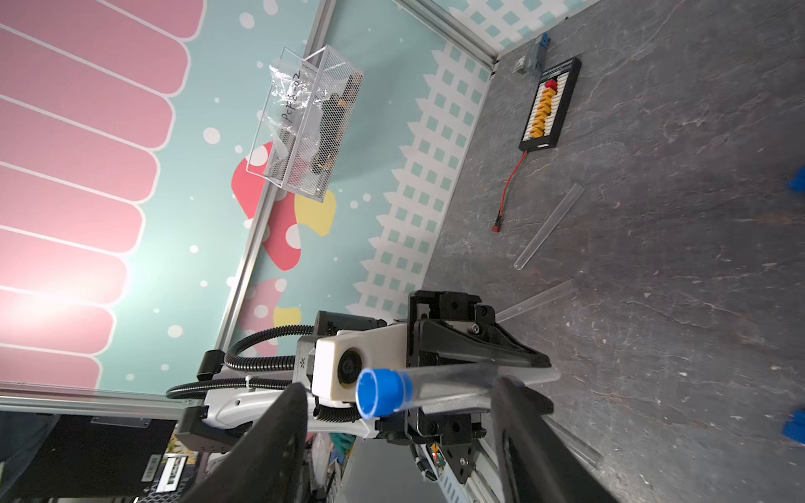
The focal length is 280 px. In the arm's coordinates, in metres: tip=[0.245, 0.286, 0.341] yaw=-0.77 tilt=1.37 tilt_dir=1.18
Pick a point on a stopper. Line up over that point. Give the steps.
Stopper: at (378, 395)
Going straight down, the gripper lands at: (776, 457)
Offset right in the image ≈ -0.015 m
Offset up in the image ≈ 0.005 m
Image right, in the arm's axes = (cos(yaw), sin(yaw)) = (cos(-0.77), sin(-0.77)) = (0.718, -0.696)
Image up, in the arm's axes = (-sin(yaw), cos(yaw)) = (0.696, 0.718)
Move = offset right · image right + offset up · image up = -0.015 · (0.718, -0.696) + 0.005 · (0.696, 0.718) = (-0.007, 0.014) m
New position = tip + move = (0.245, 0.286) + (-0.007, 0.014) = (0.238, 0.300) m
Distance to move = √((-0.007)² + 0.014²) = 0.016 m
Lined up before the move (within 0.02 m)? 0.016 < 0.02, so yes
